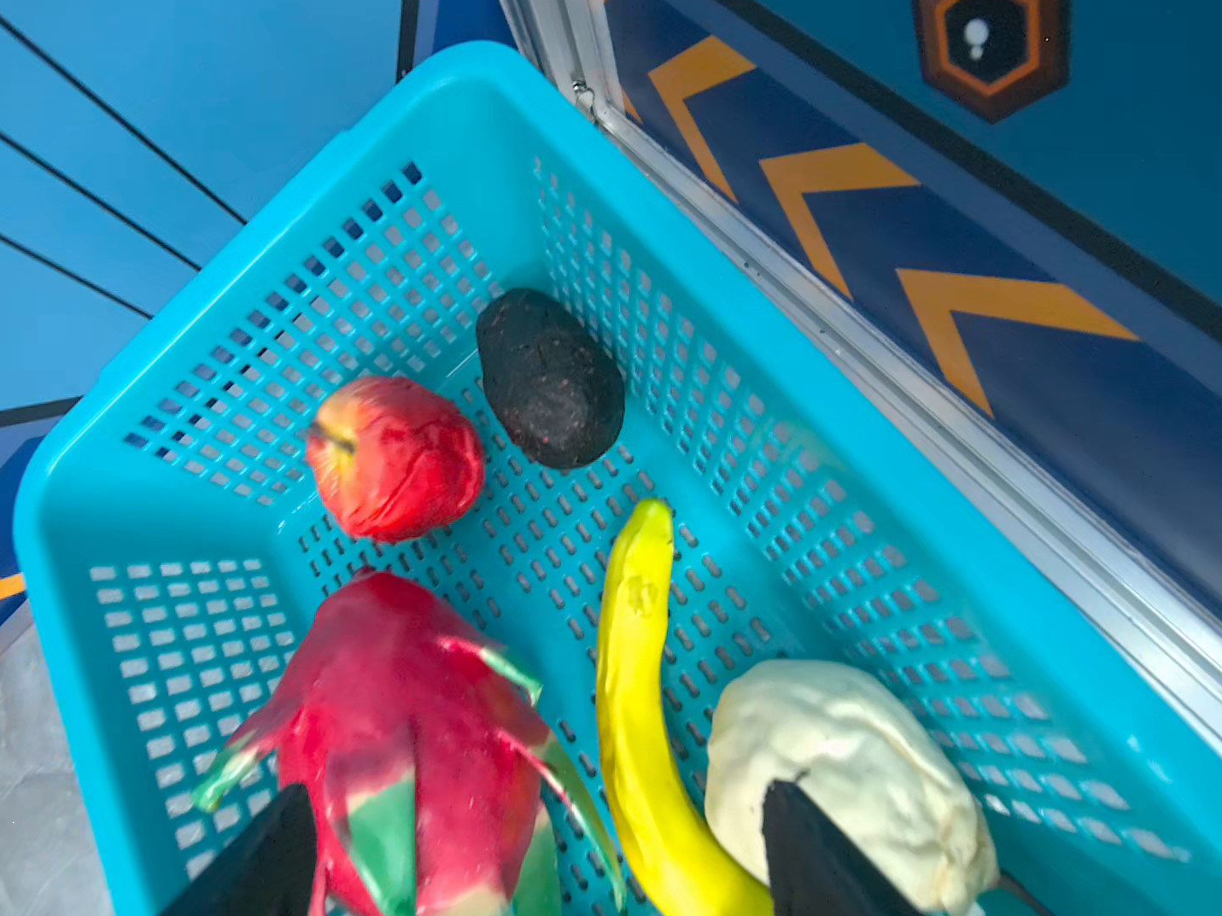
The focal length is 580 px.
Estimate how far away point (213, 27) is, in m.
0.249
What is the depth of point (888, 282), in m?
0.261
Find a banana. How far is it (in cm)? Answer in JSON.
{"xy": [703, 889], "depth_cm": 19.8}
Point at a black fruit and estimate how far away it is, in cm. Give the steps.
Location: (554, 387)
Opposite edges: (482, 312), (607, 449)
Apparent span = sqrt((607 - 482)^2 + (449 - 312)^2) = 185 px
Physical span: about 7.7 cm
Distance = focal length * physical span / apparent span = 580 * 7.7 / 185 = 24.1 cm
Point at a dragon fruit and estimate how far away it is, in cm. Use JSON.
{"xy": [400, 722], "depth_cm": 18.0}
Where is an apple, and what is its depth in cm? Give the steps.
Location: (395, 448)
Opposite edges: (362, 378), (427, 531)
Apparent span = sqrt((427 - 362)^2 + (531 - 378)^2) = 166 px
Physical span: about 6.5 cm
Distance = focal length * physical span / apparent span = 580 * 6.5 / 166 = 22.7 cm
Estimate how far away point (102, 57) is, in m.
0.234
